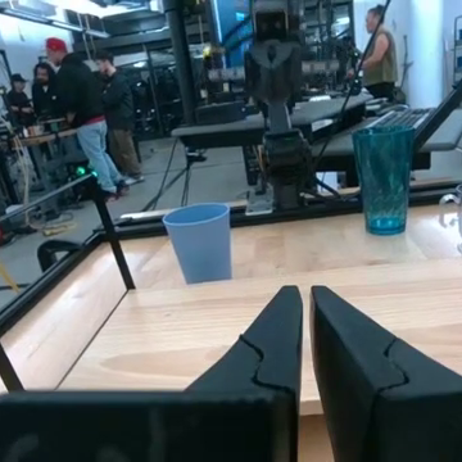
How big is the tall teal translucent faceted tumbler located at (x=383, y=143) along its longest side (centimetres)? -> Approximately 16.0 centimetres.
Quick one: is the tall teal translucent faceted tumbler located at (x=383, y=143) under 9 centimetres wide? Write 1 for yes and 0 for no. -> 1
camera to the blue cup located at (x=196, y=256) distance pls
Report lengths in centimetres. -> The camera is 49.2 centimetres from the blue cup located at (x=196, y=256).
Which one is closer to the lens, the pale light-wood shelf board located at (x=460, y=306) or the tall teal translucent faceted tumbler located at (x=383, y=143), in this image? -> The closer one is the pale light-wood shelf board.
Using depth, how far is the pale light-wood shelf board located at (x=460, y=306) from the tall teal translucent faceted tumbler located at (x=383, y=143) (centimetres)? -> Looks like 30.3 centimetres.
